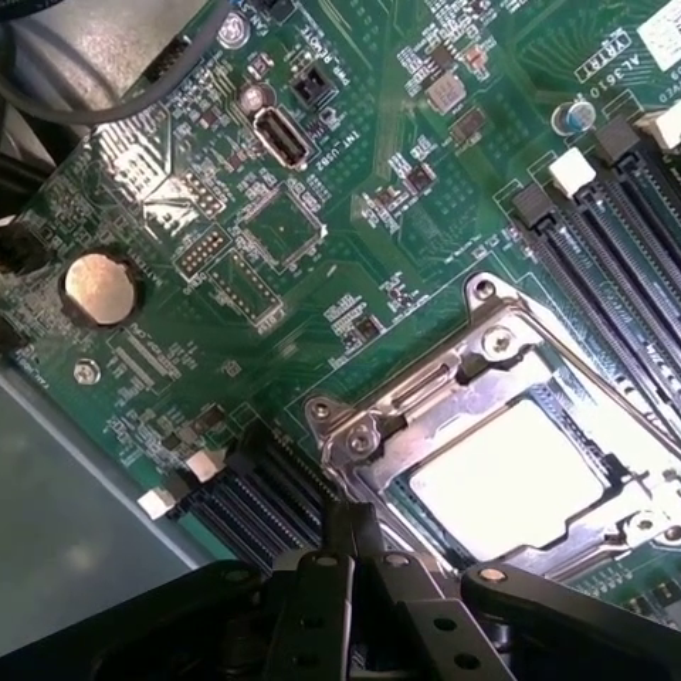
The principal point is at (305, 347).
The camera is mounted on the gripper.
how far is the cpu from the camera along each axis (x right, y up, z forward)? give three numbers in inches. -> (2.2, -1.4, 6.1)
